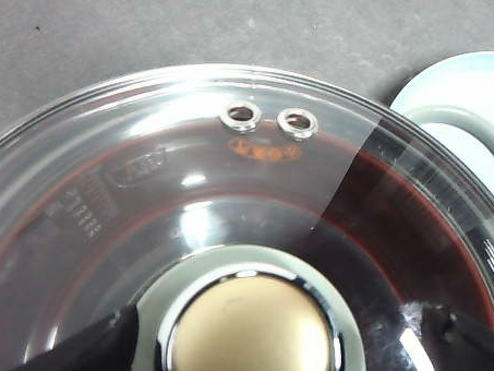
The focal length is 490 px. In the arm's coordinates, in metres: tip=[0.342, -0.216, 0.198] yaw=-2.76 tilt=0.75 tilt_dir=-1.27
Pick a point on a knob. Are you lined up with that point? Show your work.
Knob: pixel (252, 359)
Where the gripper would land if lowered straight down: (281, 318)
Error right in the image ≈ -0.008 m
Error up in the image ≈ -0.012 m
Image right, in the arm's axes = (cos(yaw), sin(yaw)) = (cos(-2.76), sin(-2.76)) = (-0.928, -0.372)
Image up, in the arm's axes = (-sin(yaw), cos(yaw)) = (0.372, -0.928)
Move = error right · image right + error up · image up = -0.008 · (-0.928, -0.372) + (-0.012) · (0.372, -0.928) = (0.003, 0.014) m
New position = tip + move = (0.342, -0.216) + (0.003, 0.014) = (0.345, -0.202) m
Length of the move = √(0.003² + 0.014²) = 0.014 m
Lined up (within 0.02 m)? 0.014 < 0.02, so yes
